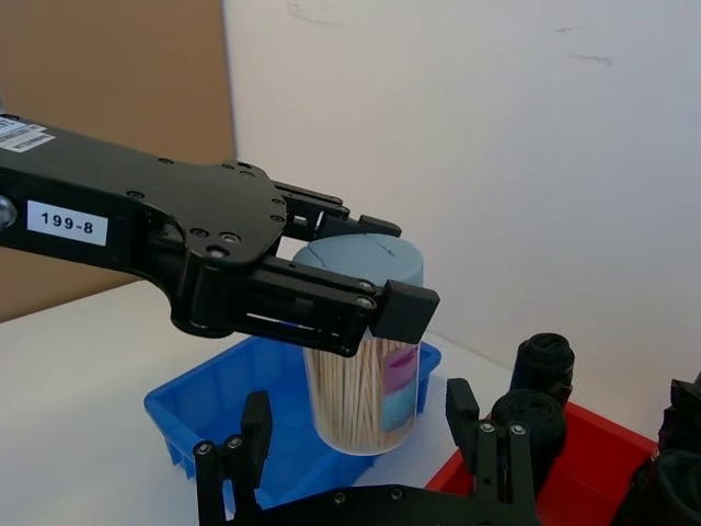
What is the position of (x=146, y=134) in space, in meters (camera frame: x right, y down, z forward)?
(-0.319, -0.203, 0.673)

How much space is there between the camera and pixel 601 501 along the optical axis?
1.216ft

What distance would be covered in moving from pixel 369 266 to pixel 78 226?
93mm

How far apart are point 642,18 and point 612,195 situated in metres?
0.14

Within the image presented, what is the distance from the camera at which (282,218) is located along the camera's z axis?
5.66 inches

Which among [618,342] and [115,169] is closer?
[115,169]

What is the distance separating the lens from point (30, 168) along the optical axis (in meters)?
0.11

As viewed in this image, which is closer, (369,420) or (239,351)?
(369,420)

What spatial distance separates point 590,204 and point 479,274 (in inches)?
6.11

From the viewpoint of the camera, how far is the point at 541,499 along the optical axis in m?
0.38

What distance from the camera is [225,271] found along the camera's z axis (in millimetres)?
109

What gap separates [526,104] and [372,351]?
37.0cm

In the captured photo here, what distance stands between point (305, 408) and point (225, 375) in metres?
0.10

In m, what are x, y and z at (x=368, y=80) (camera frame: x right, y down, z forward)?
(0.025, -0.233, 0.546)

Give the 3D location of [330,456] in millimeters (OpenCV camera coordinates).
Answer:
(-15, 149, 333)

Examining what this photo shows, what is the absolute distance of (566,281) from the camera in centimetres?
45.2

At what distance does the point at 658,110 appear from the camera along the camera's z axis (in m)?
0.35

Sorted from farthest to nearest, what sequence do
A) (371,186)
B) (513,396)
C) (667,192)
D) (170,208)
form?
(371,186)
(667,192)
(513,396)
(170,208)

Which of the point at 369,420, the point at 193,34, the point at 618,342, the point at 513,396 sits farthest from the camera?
the point at 193,34

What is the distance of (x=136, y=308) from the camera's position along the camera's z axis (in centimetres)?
65.2

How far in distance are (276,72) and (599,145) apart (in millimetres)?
471

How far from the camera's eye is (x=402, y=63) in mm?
505

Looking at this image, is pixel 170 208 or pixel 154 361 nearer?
pixel 170 208
